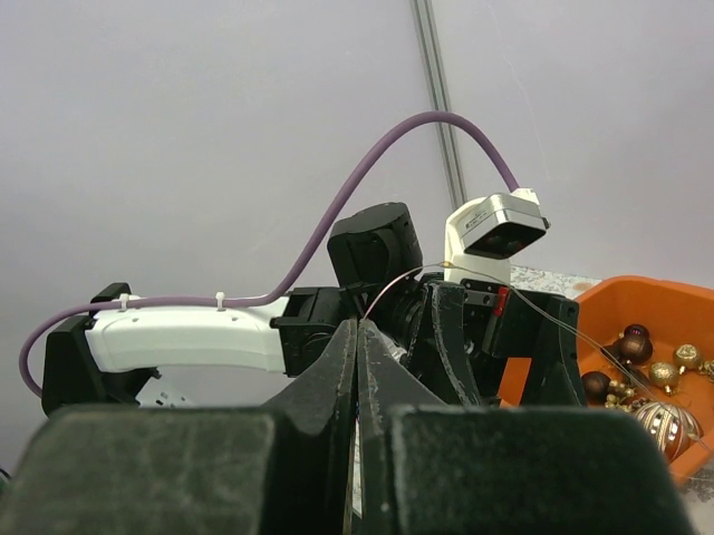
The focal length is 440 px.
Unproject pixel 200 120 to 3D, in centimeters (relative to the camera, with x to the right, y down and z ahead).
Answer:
(-25.6, -24.1, 69.1)

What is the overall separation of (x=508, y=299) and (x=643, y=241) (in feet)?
2.330

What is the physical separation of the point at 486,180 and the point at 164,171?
0.706 meters

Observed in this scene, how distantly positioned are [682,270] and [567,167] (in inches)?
11.37

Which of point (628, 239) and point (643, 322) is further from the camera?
point (628, 239)

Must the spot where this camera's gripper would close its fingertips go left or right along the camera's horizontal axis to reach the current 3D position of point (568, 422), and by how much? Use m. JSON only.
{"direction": "right", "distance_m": 0.018}

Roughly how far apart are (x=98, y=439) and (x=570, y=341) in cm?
31.9

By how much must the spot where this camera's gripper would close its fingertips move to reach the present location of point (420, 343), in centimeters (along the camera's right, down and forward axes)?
(3.7, 2.4, 11.3)

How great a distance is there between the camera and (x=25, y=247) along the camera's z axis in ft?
1.880

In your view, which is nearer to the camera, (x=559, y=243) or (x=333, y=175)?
(x=333, y=175)

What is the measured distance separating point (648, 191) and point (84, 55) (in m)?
0.935

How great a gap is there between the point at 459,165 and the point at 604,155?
0.334 m

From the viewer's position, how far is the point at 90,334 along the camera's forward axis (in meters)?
0.382

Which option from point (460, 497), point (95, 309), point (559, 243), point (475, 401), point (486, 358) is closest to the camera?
point (460, 497)

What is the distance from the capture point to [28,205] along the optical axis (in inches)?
22.37

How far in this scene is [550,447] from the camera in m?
0.032

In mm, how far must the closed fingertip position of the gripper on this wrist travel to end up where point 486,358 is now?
196

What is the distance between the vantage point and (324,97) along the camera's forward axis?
0.828 m

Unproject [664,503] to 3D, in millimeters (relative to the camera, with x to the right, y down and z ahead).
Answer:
(21, 16, 30)

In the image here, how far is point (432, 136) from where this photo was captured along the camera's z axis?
1.026 meters

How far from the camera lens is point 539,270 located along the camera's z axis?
105.5cm

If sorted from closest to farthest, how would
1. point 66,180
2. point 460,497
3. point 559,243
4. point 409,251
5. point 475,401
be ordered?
point 460,497
point 475,401
point 409,251
point 66,180
point 559,243

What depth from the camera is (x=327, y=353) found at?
110 millimetres

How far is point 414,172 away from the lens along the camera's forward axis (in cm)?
100.9

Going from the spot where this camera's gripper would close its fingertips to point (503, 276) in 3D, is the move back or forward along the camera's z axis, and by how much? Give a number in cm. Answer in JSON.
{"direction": "forward", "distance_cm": 16.3}

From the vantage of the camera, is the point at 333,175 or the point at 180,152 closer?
the point at 180,152

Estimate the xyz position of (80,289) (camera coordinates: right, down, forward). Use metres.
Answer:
(-0.403, 0.024, 0.621)
